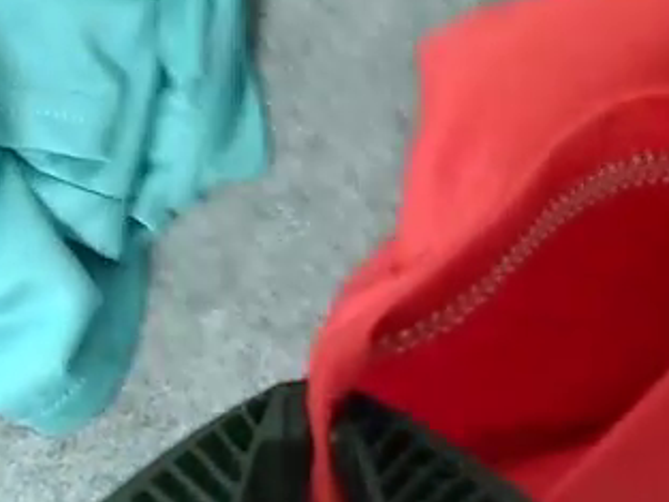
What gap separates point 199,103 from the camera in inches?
9.94

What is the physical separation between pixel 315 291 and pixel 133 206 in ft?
0.177

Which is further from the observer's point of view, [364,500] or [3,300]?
[3,300]

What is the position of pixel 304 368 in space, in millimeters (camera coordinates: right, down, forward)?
(-8, 32, 262)

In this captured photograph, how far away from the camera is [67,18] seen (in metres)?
0.245

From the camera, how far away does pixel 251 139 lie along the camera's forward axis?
0.862 feet

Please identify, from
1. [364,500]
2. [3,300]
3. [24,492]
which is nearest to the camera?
[364,500]

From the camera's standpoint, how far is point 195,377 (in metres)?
0.271

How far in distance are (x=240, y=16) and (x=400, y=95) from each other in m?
0.047

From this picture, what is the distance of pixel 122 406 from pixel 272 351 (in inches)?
1.91

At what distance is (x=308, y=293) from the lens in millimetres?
261

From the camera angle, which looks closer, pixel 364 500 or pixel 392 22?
pixel 364 500

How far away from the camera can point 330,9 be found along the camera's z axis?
26.1 centimetres

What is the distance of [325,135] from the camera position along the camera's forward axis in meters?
0.261

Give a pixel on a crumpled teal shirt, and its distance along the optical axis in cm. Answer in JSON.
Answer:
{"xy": [39, 157], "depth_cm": 25.4}

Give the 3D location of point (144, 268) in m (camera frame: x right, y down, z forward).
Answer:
(-0.054, 0.005, 0.275)

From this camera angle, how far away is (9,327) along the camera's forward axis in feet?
0.841

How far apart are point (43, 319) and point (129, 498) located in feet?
0.516
